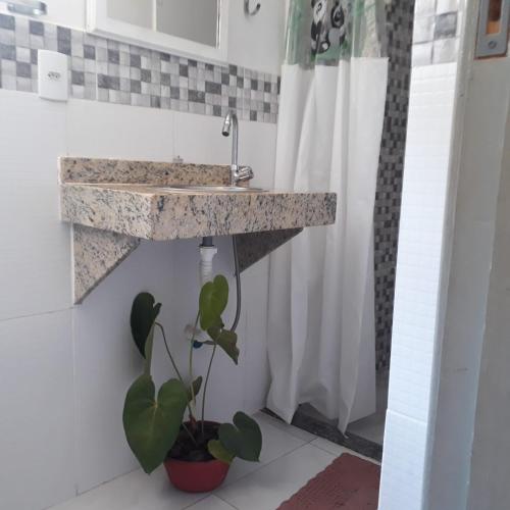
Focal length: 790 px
Q: Can you tell me whether the white light switch plate or the potted plant is the bigger object? Return JSON.
A: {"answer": "potted plant"}
Q: How far should the jaws open to grab the white light switch plate? Report lengths in meters. Return JSON.
A: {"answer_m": 0.07}
Q: need width of the potted plant
Report lengths in meters. Return JSON.
A: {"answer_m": 0.35}
Q: How far is the white light switch plate from where the picture was taken? Report lengths in meters. Return JSON.
A: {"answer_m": 2.03}
